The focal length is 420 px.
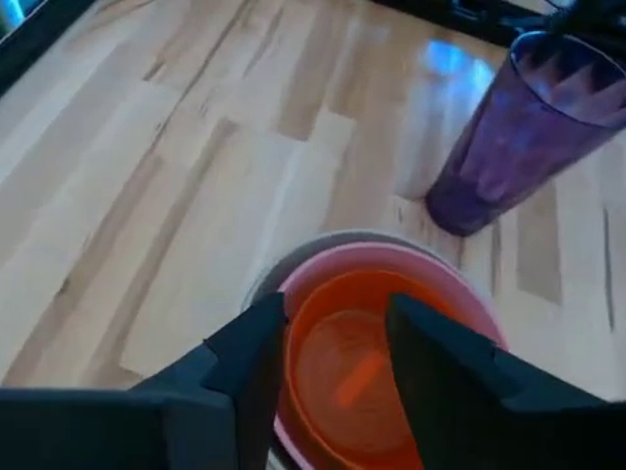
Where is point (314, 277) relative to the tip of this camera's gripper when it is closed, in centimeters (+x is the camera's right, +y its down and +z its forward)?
(-0.4, 0.6, 15.0)

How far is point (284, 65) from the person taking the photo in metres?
0.467

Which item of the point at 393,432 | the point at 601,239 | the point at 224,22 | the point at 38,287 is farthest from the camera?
the point at 224,22

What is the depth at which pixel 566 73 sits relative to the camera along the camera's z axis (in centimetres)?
31.6

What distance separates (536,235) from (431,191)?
11.7cm

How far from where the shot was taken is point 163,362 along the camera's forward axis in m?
0.287

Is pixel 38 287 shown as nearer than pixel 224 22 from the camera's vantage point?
Yes

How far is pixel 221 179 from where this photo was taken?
373mm

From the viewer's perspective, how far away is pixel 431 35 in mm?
556

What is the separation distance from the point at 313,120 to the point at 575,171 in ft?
0.980

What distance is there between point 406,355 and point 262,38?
0.472m

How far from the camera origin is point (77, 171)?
345 mm

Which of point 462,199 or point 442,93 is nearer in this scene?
point 462,199

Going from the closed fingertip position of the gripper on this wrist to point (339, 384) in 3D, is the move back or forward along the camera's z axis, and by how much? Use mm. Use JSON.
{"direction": "forward", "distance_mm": 165}

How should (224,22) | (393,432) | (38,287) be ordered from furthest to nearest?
(224,22) > (38,287) > (393,432)

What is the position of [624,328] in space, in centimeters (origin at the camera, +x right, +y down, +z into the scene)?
(27.8, 8.4, 38.7)

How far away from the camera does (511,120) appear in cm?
29.1

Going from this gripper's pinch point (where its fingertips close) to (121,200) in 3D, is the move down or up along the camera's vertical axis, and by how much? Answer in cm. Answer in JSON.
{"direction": "up", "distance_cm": 4.9}

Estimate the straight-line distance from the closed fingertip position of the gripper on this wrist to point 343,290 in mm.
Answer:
170

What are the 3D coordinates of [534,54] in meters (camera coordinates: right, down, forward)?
(0.157, -0.129, 0.308)

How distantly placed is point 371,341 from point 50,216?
0.863 feet

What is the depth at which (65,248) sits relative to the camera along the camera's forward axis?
1.018 ft

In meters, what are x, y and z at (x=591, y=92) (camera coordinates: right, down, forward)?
(0.197, -0.101, 0.308)

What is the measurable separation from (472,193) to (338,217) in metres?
0.114

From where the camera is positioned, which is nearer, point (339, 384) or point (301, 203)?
point (339, 384)

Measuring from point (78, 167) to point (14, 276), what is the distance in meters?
0.104

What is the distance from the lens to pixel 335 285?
10.65 inches
